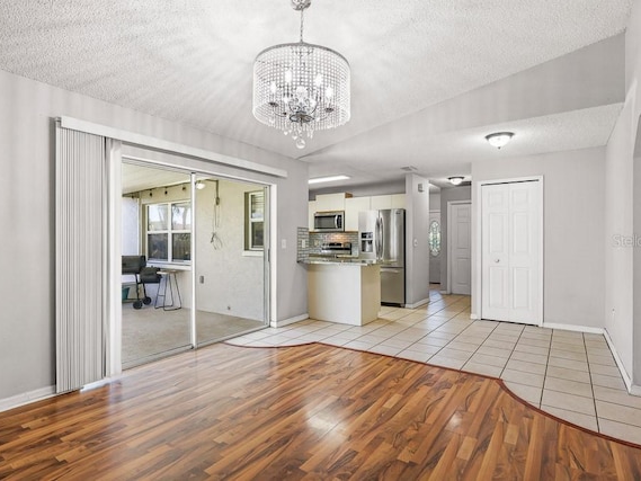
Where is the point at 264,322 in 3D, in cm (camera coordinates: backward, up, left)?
(-516, -114, 78)

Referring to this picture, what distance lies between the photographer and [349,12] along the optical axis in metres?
2.64

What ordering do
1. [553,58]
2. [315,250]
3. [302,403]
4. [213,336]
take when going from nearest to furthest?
[302,403]
[553,58]
[213,336]
[315,250]

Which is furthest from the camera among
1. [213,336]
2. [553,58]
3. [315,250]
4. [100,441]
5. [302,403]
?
[315,250]

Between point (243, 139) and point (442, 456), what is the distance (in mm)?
3771

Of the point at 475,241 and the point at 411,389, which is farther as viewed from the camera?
the point at 475,241

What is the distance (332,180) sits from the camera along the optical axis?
743 centimetres

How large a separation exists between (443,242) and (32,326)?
8.12 metres

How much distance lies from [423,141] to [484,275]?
2420 mm

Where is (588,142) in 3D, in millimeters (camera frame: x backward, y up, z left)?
(-4610, 1208, -3302)

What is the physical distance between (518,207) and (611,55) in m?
2.42

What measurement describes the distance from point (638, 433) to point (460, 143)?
3.36 m

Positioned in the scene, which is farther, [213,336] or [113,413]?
[213,336]

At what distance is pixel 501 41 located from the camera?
10.3 ft

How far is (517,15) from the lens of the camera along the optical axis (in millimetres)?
2810

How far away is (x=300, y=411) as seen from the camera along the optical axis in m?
2.66

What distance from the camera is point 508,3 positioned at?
8.80 feet

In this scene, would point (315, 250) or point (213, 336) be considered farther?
point (315, 250)

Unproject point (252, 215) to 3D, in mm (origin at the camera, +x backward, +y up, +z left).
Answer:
(-5128, 341, 932)

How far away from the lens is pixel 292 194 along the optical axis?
5.42 metres

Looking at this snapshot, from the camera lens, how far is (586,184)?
193 inches

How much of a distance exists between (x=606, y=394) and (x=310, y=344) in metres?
2.76

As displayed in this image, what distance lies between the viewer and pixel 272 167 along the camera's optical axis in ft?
16.4
